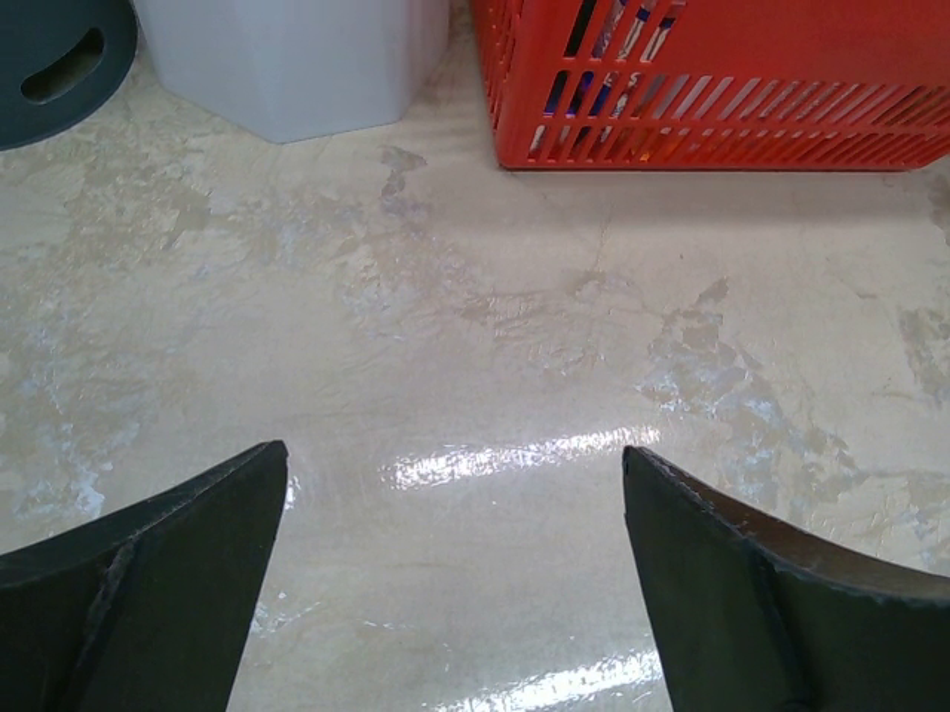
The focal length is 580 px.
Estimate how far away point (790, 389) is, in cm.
40.6
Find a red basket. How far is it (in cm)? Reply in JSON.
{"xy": [774, 85], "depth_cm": 35.3}
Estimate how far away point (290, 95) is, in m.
0.360
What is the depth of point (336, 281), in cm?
36.8
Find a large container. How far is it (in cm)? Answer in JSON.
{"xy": [294, 70], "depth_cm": 34.4}
